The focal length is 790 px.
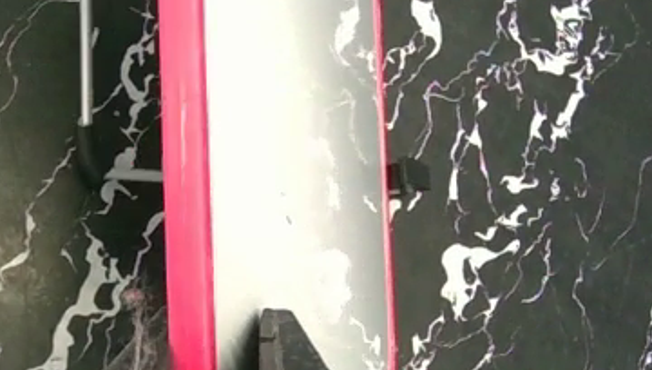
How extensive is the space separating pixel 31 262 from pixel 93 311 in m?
0.035

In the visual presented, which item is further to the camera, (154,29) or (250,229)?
(154,29)

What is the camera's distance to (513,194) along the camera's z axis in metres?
0.440

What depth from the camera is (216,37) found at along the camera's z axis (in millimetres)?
129

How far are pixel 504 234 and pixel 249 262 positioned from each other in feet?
1.044

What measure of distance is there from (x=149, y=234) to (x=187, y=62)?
247 millimetres

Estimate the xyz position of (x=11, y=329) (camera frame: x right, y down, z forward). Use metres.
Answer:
(-0.136, 0.062, 0.327)

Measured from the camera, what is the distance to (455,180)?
0.428 metres

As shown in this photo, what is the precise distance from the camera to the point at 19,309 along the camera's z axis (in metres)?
0.330

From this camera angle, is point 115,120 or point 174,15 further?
point 115,120

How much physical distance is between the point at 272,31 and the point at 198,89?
32mm

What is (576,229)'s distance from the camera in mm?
452

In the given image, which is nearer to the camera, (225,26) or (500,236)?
(225,26)

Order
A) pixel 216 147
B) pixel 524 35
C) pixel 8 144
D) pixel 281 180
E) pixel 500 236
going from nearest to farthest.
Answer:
pixel 216 147, pixel 281 180, pixel 8 144, pixel 500 236, pixel 524 35

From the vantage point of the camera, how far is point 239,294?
130 mm

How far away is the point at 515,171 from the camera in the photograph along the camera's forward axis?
1.457ft

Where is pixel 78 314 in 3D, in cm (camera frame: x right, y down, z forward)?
(-11.0, 5.8, 33.9)

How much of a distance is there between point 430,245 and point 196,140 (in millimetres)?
303

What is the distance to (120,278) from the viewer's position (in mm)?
350

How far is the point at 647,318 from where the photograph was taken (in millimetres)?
459

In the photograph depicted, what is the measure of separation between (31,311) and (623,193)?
334 mm

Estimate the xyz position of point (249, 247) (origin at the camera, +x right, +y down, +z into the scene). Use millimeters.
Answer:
(-14, 11, 135)

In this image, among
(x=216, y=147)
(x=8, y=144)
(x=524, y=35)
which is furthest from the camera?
(x=524, y=35)
